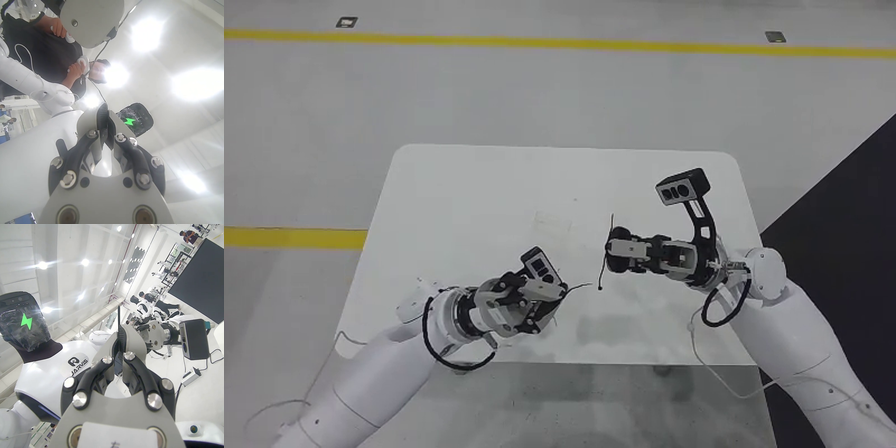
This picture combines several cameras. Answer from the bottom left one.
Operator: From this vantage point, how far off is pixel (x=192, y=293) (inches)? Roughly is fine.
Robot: 49
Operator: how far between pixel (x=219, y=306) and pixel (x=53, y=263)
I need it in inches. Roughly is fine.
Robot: 165
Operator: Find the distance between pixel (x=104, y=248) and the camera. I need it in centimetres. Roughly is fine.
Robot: 396
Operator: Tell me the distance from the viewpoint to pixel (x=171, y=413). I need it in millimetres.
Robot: 58
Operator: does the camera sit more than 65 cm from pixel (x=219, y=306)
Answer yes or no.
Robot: yes
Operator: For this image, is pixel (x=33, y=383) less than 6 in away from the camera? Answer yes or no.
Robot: no
